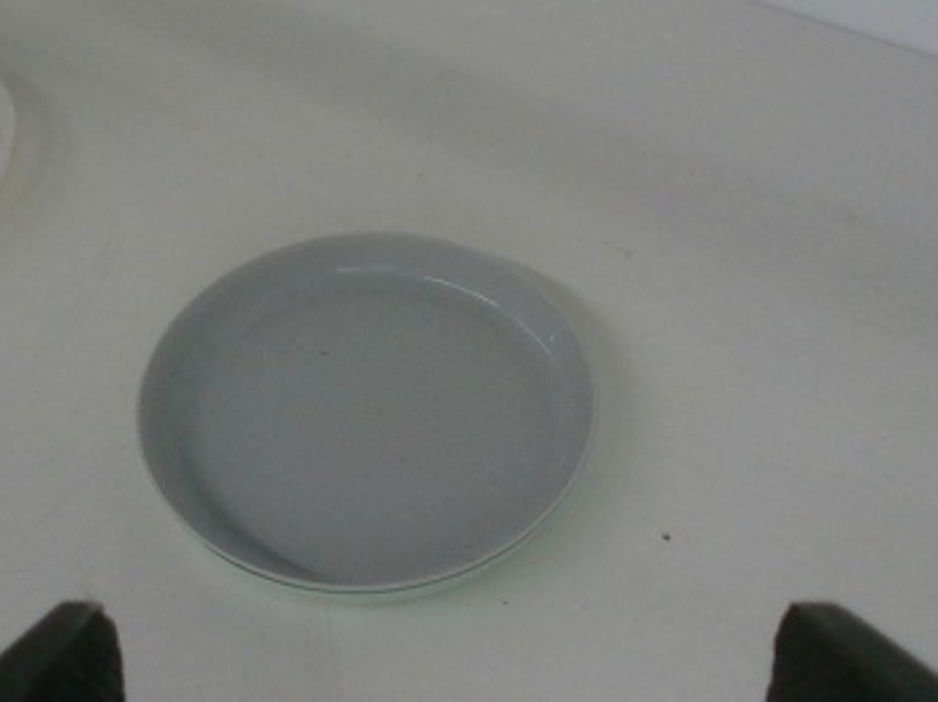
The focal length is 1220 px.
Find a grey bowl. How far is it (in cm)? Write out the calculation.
Location: (380, 407)
Edges: (139, 413), (592, 413)
Span in pixels = 592 - 139 = 453 px
Real span: about 18.6 cm
Distance = focal length * real span / span in pixels = 1220 * 18.6 / 453 = 50.1 cm
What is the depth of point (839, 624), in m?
0.11
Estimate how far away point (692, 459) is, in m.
0.49
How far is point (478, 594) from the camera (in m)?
0.46
